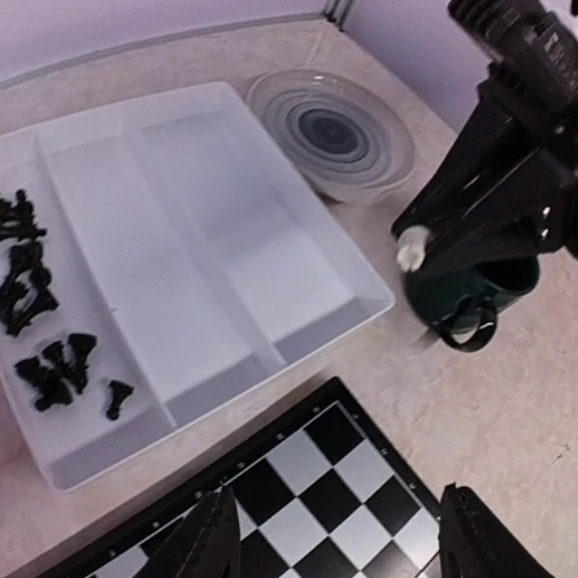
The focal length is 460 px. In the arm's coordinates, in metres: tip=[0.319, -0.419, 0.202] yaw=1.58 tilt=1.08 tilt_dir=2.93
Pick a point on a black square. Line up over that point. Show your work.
Black square: at (329, 498)
Spot straight below the gripper: (218, 534)
Error right in the picture ~ 0.066 m
Error up in the picture ~ 0.025 m
Picture right, in the arm's axes = (cos(yaw), sin(yaw)) = (cos(1.58), sin(1.58)) = (-0.009, 1.000)
Picture up, in the arm's axes = (-sin(yaw), cos(yaw)) = (-1.000, -0.009)
Move = error right * picture right + error up * picture up = 0.066 * (-0.009, 1.000) + 0.025 * (-1.000, -0.009) = (-0.026, 0.066) m
Target = tip + move = (0.319, -0.419) + (-0.026, 0.066) = (0.293, -0.353) m
Length of the move = sqrt((-0.026)**2 + 0.066**2) = 0.071 m
Already lined up (within 0.02 m)? 0.071 >= 0.02, so no
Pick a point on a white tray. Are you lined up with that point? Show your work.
White tray: at (211, 273)
Spot straight below the gripper: (218, 534)
Error right in the picture ~ -0.021 m
Error up in the picture ~ 0.182 m
Picture right, in the arm's axes = (cos(yaw), sin(yaw)) = (cos(1.58), sin(1.58)) = (-0.009, 1.000)
Picture up, in the arm's axes = (-sin(yaw), cos(yaw)) = (-1.000, -0.009)
Move = error right * picture right + error up * picture up = -0.021 * (-0.009, 1.000) + 0.182 * (-1.000, -0.009) = (-0.182, -0.023) m
Target = tip + move = (0.319, -0.419) + (-0.182, -0.023) = (0.137, -0.442) m
Length of the move = sqrt((-0.182)**2 + (-0.023)**2) = 0.183 m
Lined up (within 0.02 m)? 0.183 >= 0.02, so no
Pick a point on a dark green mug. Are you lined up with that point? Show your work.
Dark green mug: at (456, 303)
Spot straight below the gripper: (218, 534)
Error right in the picture ~ 0.162 m
Error up in the picture ~ 0.169 m
Picture right, in the arm's axes = (cos(yaw), sin(yaw)) = (cos(1.58), sin(1.58)) = (-0.009, 1.000)
Picture up, in the arm's axes = (-sin(yaw), cos(yaw)) = (-1.000, -0.009)
Move = error right * picture right + error up * picture up = 0.162 * (-0.009, 1.000) + 0.169 * (-1.000, -0.009) = (-0.170, 0.160) m
Target = tip + move = (0.319, -0.419) + (-0.170, 0.160) = (0.149, -0.259) m
Length of the move = sqrt((-0.170)**2 + 0.160**2) = 0.233 m
Lined up (within 0.02 m)? 0.233 >= 0.02, so no
